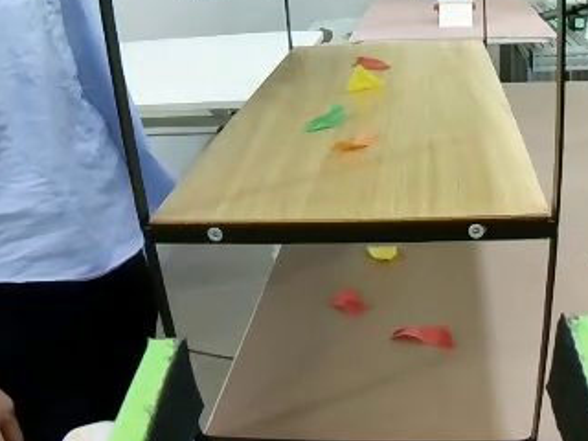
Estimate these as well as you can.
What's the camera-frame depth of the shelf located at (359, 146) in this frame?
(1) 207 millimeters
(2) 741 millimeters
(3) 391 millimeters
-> 3
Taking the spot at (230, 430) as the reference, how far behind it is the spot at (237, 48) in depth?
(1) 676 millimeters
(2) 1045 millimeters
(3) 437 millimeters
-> 2
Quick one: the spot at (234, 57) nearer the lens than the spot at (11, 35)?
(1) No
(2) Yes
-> 1
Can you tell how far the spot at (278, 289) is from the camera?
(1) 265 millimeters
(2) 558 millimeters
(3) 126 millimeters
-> 2
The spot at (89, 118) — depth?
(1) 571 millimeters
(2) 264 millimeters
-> 1
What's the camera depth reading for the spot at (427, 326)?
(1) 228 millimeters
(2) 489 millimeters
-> 2
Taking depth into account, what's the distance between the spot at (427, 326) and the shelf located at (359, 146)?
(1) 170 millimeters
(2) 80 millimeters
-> 1
